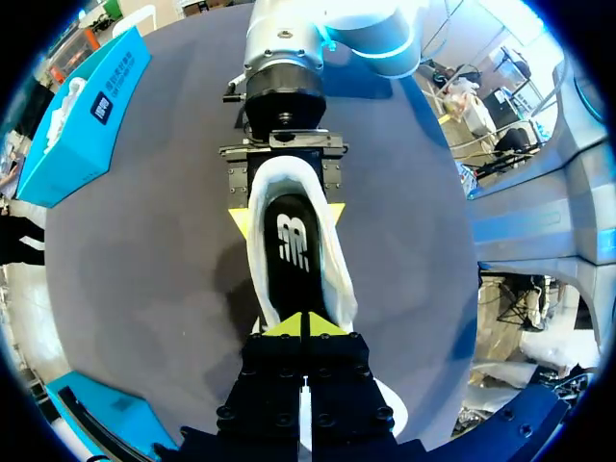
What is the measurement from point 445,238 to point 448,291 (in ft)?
0.29

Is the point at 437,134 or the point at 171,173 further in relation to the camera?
the point at 437,134

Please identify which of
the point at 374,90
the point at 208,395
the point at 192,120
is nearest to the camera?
the point at 208,395

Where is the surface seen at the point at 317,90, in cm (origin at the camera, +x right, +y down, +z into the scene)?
(0.8, -11.2, 12.9)

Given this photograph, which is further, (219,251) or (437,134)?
(437,134)

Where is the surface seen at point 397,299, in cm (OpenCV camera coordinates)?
(12.8, 8.9, 25.4)

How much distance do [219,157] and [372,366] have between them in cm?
36.3

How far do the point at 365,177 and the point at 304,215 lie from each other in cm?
12.0

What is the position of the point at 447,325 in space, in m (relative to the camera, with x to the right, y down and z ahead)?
(0.239, 0.153, 0.260)

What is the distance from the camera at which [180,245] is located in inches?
8.87

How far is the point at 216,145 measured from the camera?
0.25 meters

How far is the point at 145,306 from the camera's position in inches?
8.13

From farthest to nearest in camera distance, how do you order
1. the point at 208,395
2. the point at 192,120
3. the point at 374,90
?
the point at 374,90 → the point at 192,120 → the point at 208,395

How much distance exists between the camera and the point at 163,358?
199 millimetres

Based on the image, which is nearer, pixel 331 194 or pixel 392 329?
pixel 331 194

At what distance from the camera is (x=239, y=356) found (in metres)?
0.22

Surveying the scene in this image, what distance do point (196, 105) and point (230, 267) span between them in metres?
0.27

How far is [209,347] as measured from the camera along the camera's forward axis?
0.702 ft

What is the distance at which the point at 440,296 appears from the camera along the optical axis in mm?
264

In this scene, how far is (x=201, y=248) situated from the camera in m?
0.23

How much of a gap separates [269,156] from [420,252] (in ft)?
0.80

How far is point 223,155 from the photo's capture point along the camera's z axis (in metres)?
0.19

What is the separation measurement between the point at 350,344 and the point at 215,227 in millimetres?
211
